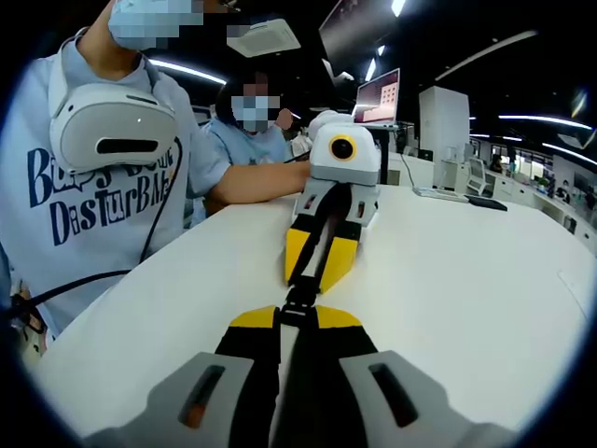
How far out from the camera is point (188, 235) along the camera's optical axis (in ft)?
0.78

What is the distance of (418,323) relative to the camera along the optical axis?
10.0 centimetres

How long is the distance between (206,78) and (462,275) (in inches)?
173.47

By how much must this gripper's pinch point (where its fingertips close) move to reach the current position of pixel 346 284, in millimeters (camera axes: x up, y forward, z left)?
(5, 21, -28)

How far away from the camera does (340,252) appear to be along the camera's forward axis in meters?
0.16

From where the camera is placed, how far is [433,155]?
3.68 metres

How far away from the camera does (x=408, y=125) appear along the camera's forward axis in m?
4.21

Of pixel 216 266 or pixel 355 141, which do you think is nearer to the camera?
pixel 216 266

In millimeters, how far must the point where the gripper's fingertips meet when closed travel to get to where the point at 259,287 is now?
46

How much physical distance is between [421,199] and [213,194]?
1.462 ft

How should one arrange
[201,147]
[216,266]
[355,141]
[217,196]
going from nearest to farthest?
1. [216,266]
2. [355,141]
3. [201,147]
4. [217,196]

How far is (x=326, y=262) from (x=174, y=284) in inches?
5.36

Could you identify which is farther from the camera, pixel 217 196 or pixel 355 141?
pixel 217 196

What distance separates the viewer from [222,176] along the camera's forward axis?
34.5 centimetres

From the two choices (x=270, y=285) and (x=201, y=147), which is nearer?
(x=270, y=285)

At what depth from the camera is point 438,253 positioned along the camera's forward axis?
6.91 inches

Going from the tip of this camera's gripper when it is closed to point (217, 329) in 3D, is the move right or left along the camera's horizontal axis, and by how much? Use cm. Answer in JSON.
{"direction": "left", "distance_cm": 6.3}

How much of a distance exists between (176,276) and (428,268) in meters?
0.24

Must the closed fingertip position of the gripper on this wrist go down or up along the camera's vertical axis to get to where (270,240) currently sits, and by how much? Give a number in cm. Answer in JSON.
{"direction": "up", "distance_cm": 3.4}

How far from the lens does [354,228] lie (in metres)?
0.18

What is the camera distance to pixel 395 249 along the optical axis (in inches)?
7.55

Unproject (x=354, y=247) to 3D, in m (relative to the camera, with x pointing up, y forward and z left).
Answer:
(-0.023, 0.162, -0.048)

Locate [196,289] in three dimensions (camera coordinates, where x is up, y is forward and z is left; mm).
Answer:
(-57, 141, 84)

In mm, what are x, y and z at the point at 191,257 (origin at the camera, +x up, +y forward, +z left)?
(-39, 188, 114)

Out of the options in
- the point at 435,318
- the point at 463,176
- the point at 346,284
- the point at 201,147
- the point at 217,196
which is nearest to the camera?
the point at 435,318

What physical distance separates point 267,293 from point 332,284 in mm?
51

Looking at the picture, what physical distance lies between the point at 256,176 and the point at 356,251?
233 millimetres
